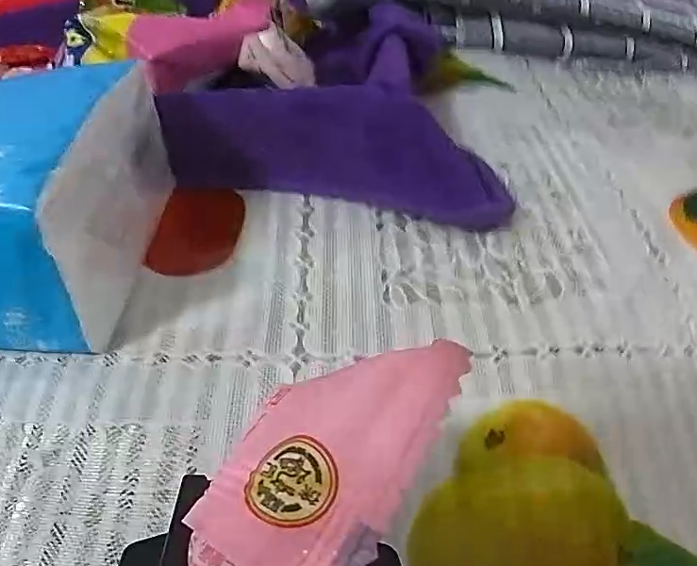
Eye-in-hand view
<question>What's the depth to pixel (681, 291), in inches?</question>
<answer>Approx. 6.9 in.</answer>
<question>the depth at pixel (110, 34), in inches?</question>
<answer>Approx. 8.6 in.</answer>
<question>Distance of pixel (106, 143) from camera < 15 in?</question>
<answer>Yep.</answer>
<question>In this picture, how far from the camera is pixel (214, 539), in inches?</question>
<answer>Approx. 3.1 in.</answer>
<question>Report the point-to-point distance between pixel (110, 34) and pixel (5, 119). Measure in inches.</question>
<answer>Approx. 3.6 in.</answer>
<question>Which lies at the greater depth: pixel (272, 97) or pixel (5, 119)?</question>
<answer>Pixel (272, 97).</answer>
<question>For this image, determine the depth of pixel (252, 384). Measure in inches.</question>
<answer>Approx. 5.9 in.</answer>
